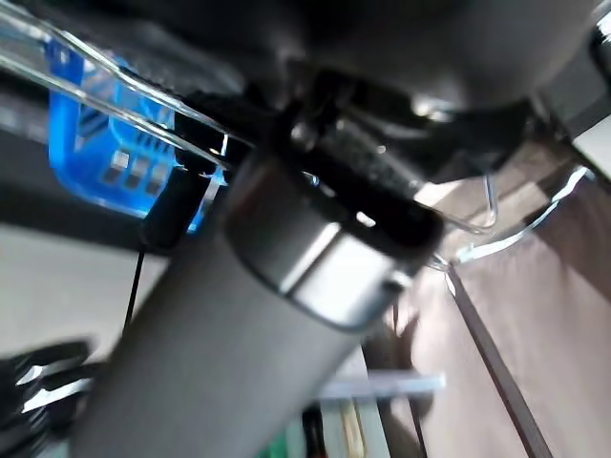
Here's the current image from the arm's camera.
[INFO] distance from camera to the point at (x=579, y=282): 67.3cm.
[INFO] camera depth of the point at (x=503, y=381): 74.9cm.
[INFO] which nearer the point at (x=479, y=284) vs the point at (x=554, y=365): The point at (x=554, y=365).
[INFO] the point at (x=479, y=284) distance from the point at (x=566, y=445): 40.6cm.
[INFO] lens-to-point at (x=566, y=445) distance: 62.7cm.
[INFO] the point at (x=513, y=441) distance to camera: 70.8cm.
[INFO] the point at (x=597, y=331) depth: 63.1cm.
